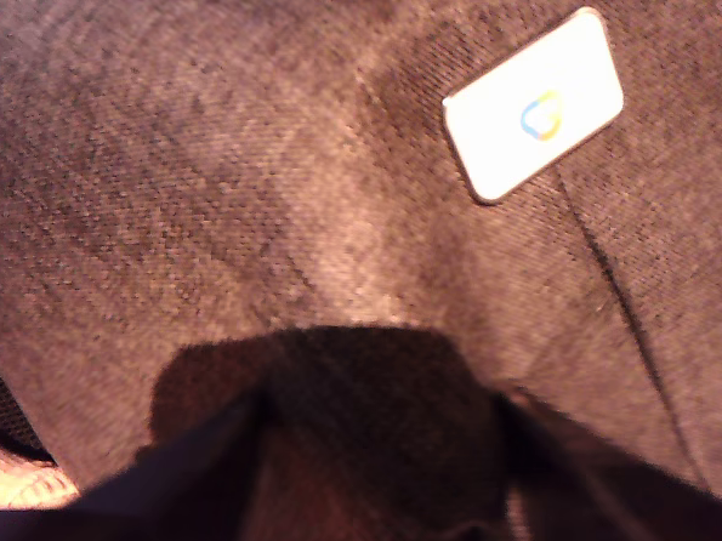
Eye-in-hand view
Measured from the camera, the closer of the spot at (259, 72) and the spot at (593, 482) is the spot at (593, 482).
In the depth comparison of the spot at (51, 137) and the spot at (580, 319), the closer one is the spot at (51, 137).
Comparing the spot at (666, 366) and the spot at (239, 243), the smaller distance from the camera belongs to the spot at (239, 243).
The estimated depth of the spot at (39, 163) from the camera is twelve centimetres.
